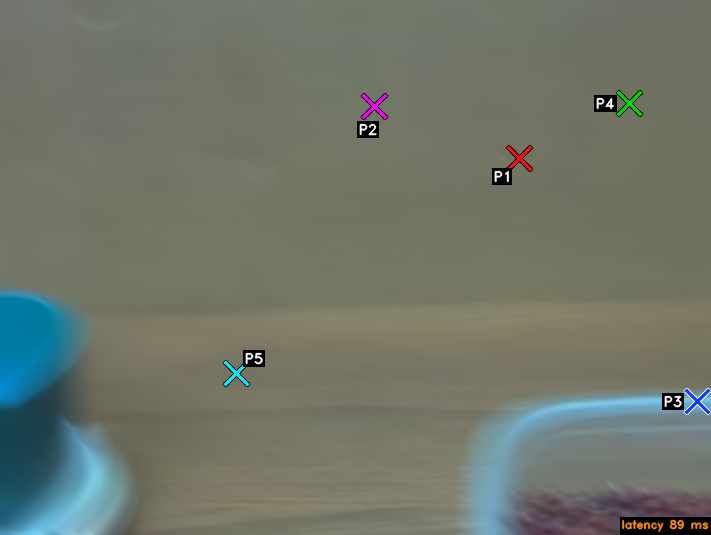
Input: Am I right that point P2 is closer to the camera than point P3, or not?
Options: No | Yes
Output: No
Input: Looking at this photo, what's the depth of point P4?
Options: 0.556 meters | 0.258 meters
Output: 0.556 meters
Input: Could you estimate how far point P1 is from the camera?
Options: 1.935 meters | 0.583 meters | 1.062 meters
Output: 0.583 meters
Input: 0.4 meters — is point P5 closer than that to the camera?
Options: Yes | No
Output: No
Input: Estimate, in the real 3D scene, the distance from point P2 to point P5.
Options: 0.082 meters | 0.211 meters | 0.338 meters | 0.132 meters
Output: 0.211 meters
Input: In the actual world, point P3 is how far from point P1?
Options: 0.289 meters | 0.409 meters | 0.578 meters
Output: 0.289 meters
